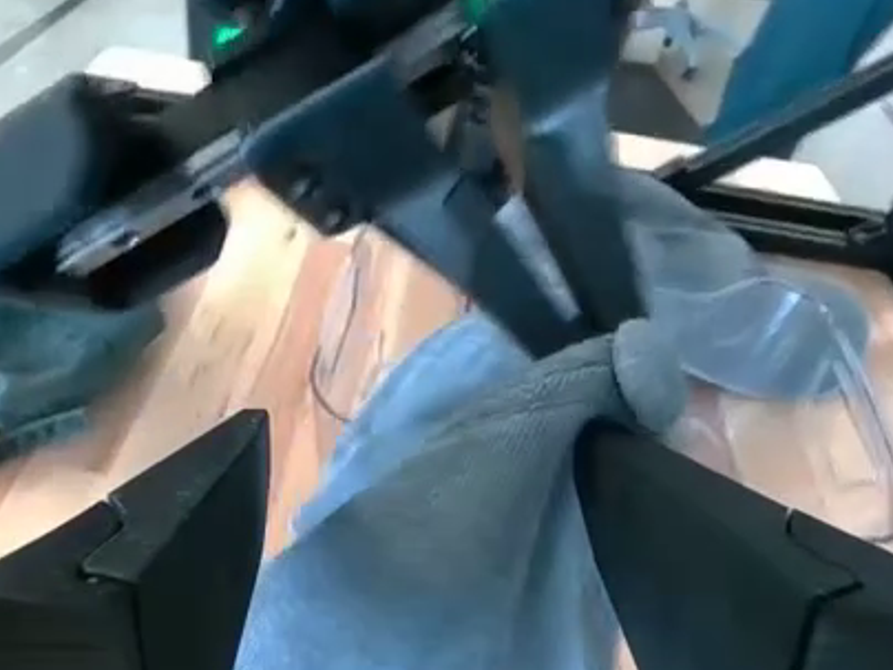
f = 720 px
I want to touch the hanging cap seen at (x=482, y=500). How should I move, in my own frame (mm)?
right by 6 mm, then down by 8 mm, then back by 2 mm
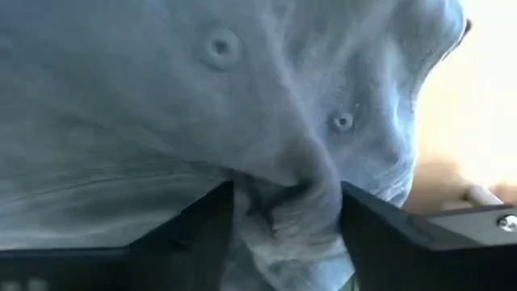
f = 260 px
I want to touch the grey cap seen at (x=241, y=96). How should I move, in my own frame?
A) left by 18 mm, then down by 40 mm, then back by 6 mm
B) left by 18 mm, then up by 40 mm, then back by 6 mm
B
